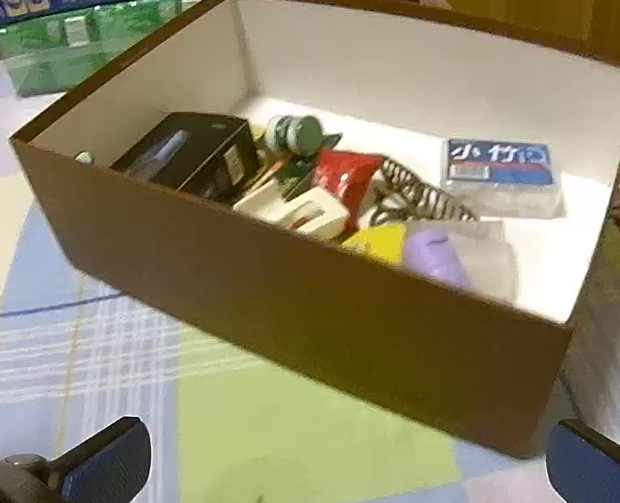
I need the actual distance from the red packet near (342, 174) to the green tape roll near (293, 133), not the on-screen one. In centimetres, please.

Around 5.5 centimetres.

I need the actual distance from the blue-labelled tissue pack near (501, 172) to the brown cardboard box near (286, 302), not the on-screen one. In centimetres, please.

Around 19.5 centimetres.

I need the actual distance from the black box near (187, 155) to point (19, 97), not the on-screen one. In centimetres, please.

Around 35.1 centimetres.

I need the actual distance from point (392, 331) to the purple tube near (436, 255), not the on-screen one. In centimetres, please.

Around 7.6 centimetres.

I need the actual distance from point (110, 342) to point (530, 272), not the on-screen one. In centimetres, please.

Around 27.9 centimetres.

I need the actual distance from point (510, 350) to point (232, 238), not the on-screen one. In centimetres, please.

Around 13.5 centimetres.

